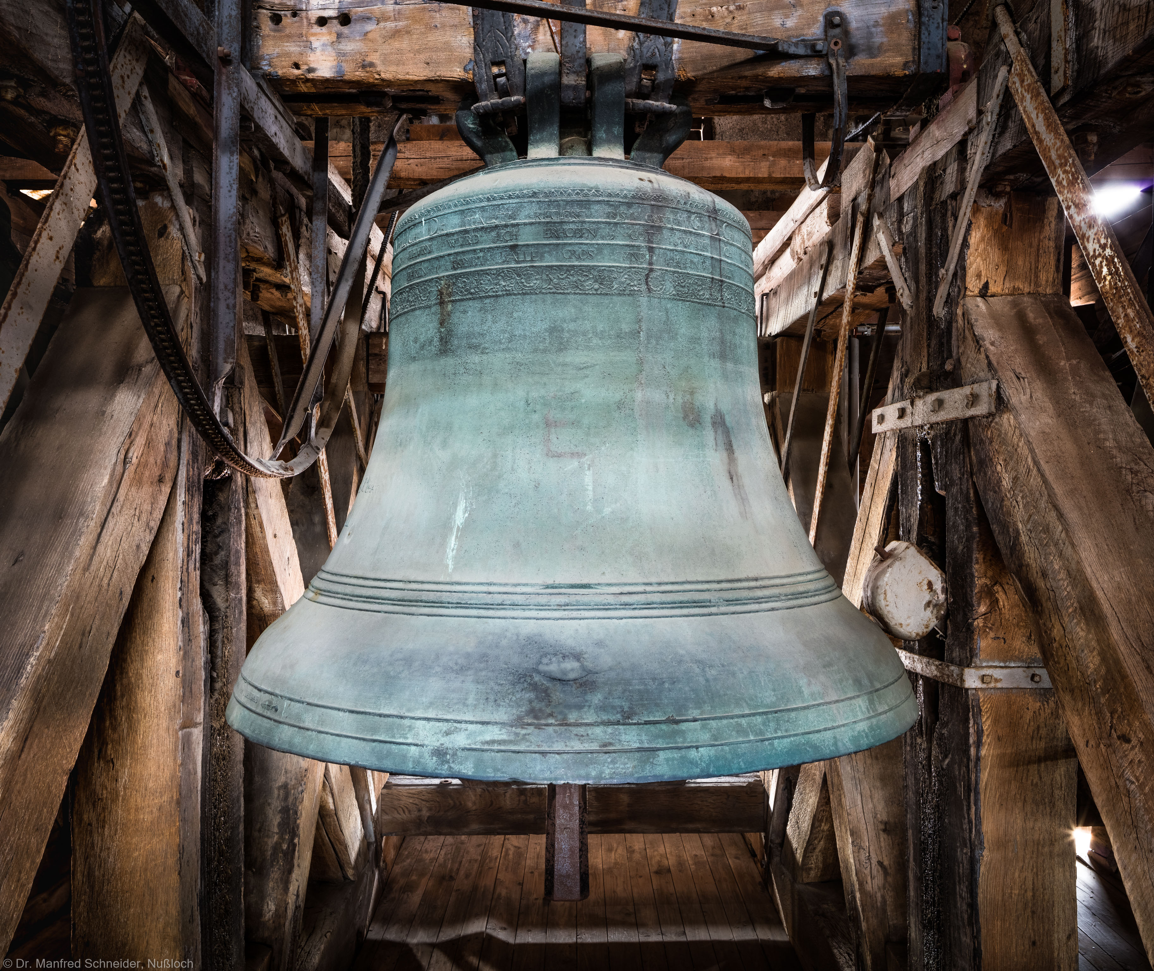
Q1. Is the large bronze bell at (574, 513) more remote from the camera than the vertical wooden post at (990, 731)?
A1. no

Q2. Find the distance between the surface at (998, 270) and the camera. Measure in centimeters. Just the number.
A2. 301.6

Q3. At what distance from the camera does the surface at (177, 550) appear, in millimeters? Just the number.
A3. 2940

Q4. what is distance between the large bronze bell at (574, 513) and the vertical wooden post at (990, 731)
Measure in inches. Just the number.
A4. 63.7

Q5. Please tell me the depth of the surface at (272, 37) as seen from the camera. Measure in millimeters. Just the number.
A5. 2622

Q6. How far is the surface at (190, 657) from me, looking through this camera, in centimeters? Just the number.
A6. 299.0

